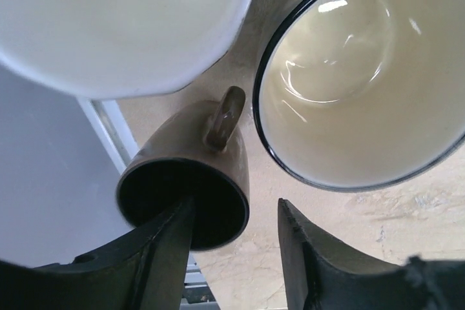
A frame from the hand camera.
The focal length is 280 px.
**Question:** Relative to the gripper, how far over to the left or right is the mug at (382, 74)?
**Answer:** Right 9.3 cm

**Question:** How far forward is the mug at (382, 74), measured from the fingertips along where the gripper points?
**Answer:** 7.7 cm

